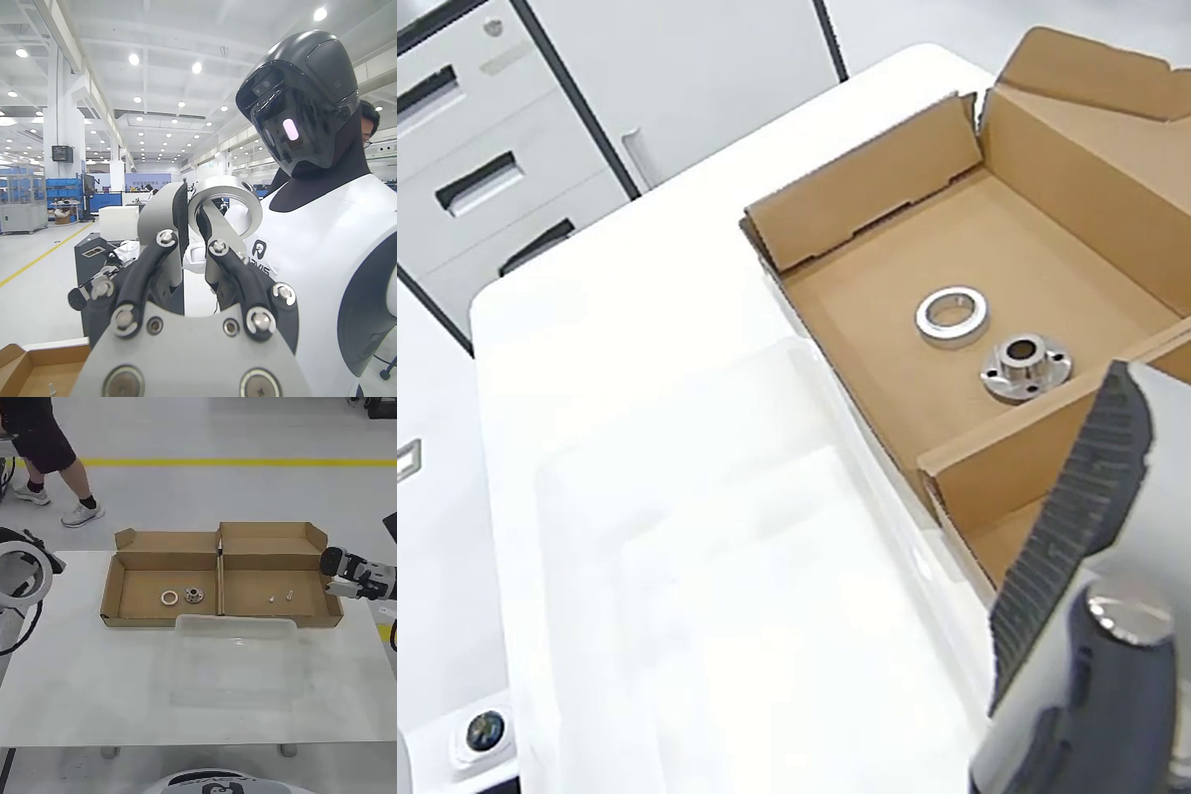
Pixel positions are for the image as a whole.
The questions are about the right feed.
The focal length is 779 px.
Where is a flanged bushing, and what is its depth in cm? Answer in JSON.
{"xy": [1017, 371], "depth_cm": 49.1}
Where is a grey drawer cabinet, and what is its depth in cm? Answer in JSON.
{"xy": [570, 101], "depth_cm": 106.3}
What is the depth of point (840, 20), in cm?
244.2
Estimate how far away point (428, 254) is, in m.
1.14
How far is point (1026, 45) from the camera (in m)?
0.62
